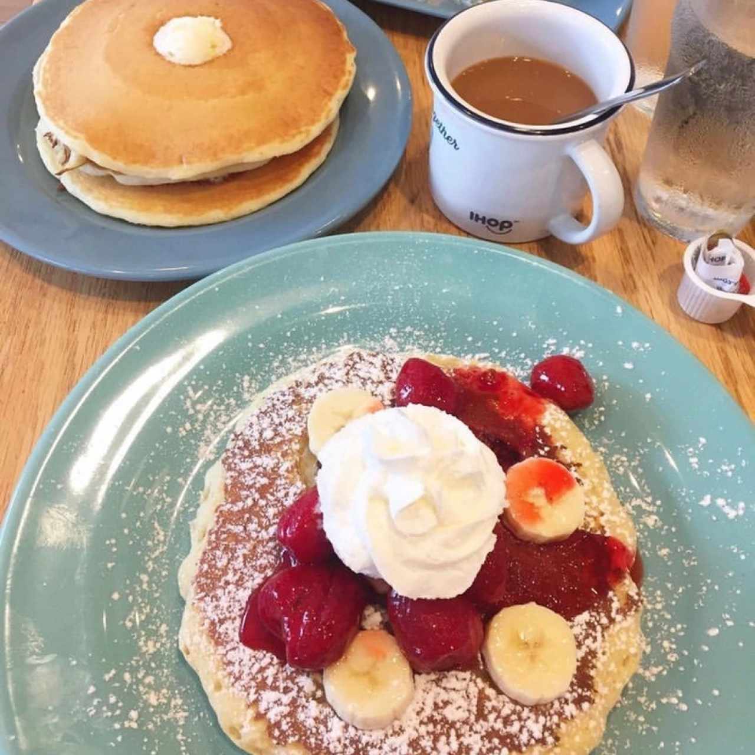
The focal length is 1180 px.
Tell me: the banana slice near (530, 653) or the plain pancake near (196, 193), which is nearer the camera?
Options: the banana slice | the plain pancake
the banana slice

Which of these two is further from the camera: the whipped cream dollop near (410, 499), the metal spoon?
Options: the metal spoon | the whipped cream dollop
the metal spoon

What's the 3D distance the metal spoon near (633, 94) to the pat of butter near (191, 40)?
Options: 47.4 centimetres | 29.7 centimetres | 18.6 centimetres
18.6 centimetres

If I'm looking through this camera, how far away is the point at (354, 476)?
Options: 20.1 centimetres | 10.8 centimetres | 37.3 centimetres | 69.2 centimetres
37.3 centimetres

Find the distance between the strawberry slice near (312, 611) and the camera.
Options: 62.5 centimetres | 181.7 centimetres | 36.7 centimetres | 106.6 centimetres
36.7 centimetres

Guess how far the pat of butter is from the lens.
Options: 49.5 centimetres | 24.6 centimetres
49.5 centimetres

